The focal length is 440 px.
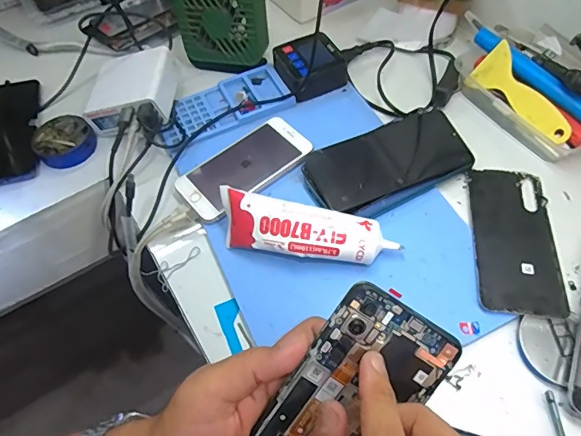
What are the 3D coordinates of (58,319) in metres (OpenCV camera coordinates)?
(-0.669, 0.294, 1.295)

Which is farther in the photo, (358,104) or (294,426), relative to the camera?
(358,104)

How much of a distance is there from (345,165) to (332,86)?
13.1 centimetres

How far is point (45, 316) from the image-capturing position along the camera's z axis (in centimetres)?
128.0

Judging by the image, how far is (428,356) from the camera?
0.782 feet

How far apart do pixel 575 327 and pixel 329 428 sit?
24.6 cm

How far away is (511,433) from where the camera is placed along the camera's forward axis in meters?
0.317

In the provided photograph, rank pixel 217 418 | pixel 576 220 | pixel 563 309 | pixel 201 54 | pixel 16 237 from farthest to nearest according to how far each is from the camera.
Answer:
pixel 201 54, pixel 16 237, pixel 576 220, pixel 563 309, pixel 217 418

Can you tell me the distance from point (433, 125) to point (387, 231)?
13.5 cm

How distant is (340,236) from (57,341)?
1227 millimetres

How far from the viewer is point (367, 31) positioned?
1.829 feet

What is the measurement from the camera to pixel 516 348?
352 mm

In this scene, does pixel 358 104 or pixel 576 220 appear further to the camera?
pixel 358 104

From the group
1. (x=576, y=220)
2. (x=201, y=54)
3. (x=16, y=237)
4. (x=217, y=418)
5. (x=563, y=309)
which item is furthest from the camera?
(x=201, y=54)

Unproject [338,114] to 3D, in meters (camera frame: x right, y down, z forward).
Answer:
(0.055, -0.117, 0.502)

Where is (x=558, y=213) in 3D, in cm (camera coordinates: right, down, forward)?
(25.7, -0.4, 41.5)

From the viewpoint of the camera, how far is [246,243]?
1.271ft

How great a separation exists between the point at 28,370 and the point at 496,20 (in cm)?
141.0

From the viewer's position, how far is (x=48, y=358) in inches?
50.95

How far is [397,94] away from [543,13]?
0.578 ft

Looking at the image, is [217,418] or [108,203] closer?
[217,418]

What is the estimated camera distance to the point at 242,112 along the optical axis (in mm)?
494

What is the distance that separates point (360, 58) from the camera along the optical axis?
0.555m
